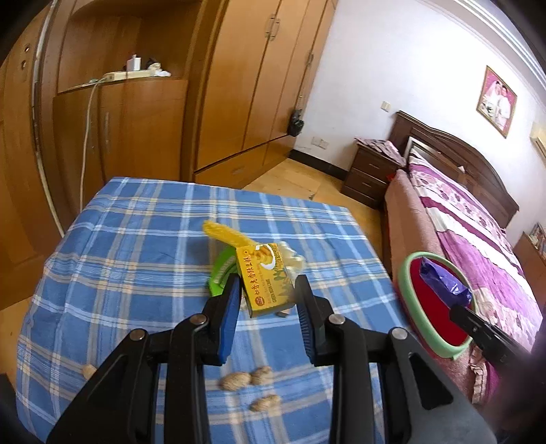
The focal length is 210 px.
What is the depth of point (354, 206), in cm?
178.7
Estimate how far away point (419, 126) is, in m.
1.516
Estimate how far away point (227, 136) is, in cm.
97.2
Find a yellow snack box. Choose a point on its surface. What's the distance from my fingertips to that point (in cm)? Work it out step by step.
Where the fingertips would meet: pixel (269, 280), depth ≈ 13.1 cm
Yellow snack box: pixel (268, 286), depth ≈ 11.2 cm
Forward = object depth - fingertip depth = 11.2 - 13.1 = -1.9 cm
Right of the fingertips ≈ -0.1 cm
Down from the fingertips ≈ -0.2 cm
Straight-line distance = sqrt(forward^2 + right^2 + down^2) = sqrt((-1.9)^2 + (-0.1)^2 + (-0.2)^2) = 1.9 cm
